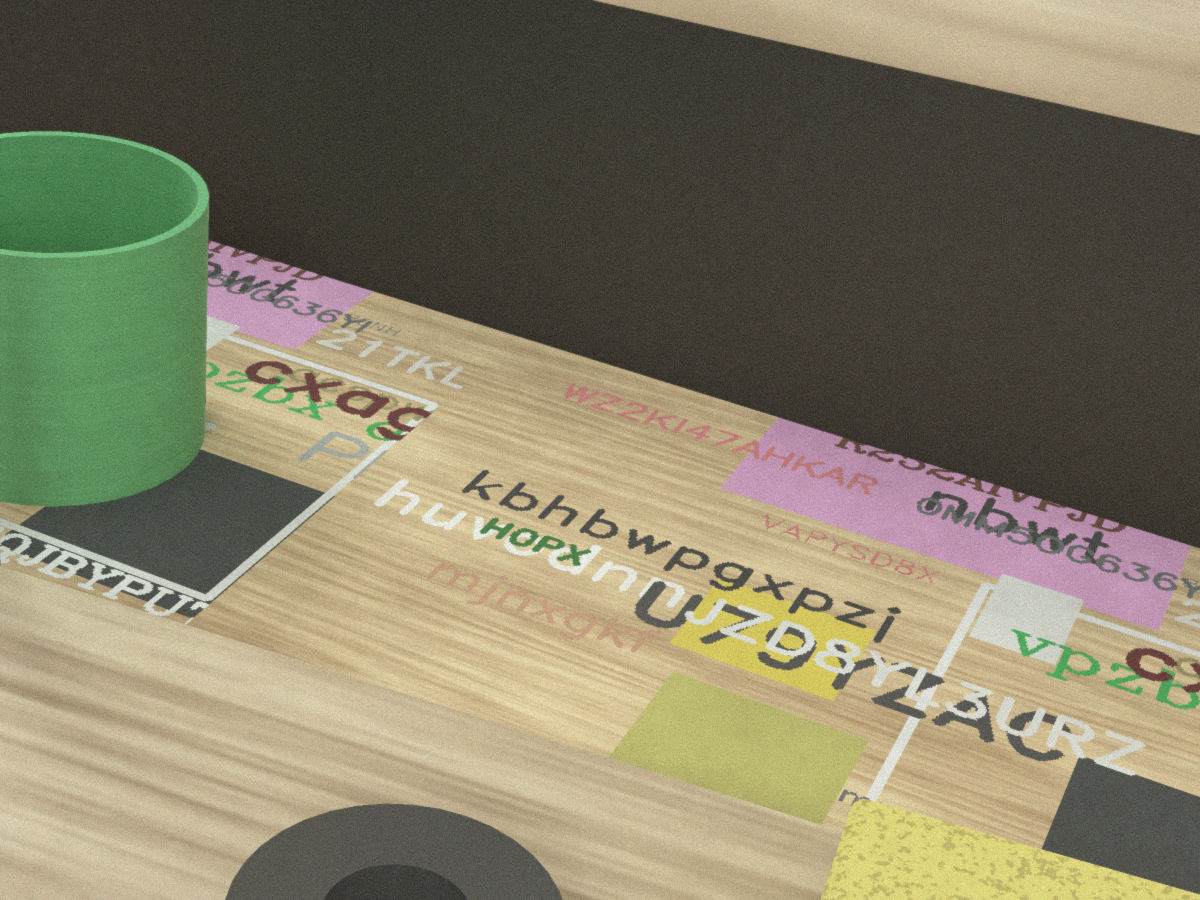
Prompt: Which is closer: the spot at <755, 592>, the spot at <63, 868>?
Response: That's the spot at <63, 868>.

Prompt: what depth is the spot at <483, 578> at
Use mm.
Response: Close to 591 millimeters.

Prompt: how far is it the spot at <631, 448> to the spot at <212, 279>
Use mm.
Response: Close to 175 millimeters.

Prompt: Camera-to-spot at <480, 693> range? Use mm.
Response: Close to 544 millimeters.

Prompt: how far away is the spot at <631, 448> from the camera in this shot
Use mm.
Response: The camera is 664 millimeters from the spot at <631, 448>.

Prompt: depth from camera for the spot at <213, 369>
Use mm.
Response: About 678 millimeters.

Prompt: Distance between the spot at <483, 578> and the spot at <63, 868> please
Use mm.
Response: About 169 millimeters, straight-line.

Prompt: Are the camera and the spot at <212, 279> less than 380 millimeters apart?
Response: No.

